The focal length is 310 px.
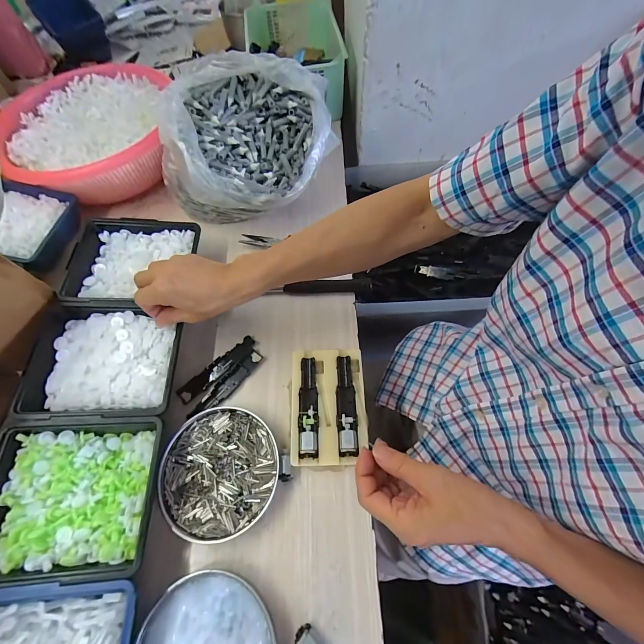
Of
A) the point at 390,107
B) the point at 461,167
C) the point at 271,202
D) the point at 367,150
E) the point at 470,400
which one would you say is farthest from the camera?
the point at 367,150

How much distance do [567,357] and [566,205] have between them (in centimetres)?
11.9

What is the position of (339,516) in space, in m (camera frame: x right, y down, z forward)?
(0.020, 0.217, 0.348)

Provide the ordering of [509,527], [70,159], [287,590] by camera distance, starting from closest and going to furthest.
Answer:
[509,527] → [287,590] → [70,159]

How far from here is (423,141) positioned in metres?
0.655

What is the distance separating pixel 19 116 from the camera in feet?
1.914

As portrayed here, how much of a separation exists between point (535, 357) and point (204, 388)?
1.255 ft

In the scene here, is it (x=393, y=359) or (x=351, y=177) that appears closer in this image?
(x=393, y=359)

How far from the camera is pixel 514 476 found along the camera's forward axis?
1.115ft

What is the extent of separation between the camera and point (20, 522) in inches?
12.18

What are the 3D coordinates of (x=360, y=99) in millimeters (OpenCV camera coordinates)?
(72, -418, 586)

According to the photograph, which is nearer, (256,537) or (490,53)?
(256,537)

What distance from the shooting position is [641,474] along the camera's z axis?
22.6 cm

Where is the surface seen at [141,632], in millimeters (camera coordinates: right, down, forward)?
(-172, 296, 297)

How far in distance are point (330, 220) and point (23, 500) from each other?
42.6 cm

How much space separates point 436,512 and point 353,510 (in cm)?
12.5

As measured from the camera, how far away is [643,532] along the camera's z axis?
221 millimetres

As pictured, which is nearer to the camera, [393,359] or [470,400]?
[470,400]

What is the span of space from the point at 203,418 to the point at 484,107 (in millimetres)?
735

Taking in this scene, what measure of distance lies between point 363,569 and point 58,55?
1.409 m

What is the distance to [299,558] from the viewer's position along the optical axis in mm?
332

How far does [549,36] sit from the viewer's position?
1.662 ft

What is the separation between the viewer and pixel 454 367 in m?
0.445
